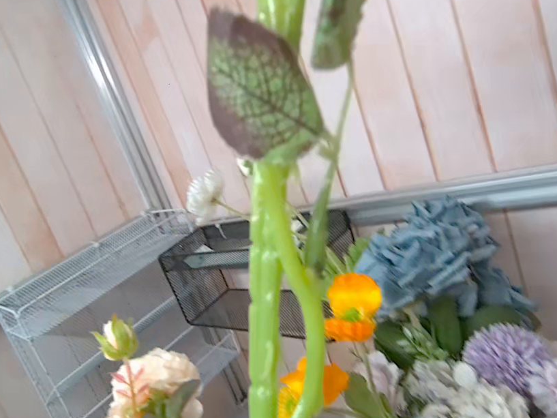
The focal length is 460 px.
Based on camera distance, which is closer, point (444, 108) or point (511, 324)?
point (511, 324)

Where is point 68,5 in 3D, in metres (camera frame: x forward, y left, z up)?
(0.866, 0.406, 0.364)

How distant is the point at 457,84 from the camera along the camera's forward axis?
0.53 m

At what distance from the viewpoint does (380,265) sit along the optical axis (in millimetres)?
404

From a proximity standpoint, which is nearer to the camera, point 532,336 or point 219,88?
point 219,88

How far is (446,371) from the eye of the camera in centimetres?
37.8

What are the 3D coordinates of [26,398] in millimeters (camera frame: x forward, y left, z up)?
(750, 421, -295)

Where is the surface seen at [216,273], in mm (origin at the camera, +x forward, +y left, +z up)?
(856, 120, -112)

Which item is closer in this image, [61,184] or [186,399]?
[186,399]

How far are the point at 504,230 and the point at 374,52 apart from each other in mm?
261

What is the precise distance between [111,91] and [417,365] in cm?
76.3

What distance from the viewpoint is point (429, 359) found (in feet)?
1.29

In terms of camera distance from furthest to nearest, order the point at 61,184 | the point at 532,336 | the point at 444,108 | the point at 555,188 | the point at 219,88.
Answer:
the point at 61,184
the point at 444,108
the point at 555,188
the point at 532,336
the point at 219,88

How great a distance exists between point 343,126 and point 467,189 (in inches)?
7.21

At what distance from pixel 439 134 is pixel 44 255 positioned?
67.4cm

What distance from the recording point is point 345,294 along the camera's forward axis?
0.30m

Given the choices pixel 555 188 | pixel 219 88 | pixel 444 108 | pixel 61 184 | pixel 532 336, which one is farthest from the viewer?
pixel 61 184

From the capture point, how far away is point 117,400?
1.175ft

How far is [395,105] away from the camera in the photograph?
0.58 meters

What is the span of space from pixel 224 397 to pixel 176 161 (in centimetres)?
48.0

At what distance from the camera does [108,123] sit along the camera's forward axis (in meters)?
0.91

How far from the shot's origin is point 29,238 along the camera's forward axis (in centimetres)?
78.7

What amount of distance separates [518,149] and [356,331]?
1.131 feet
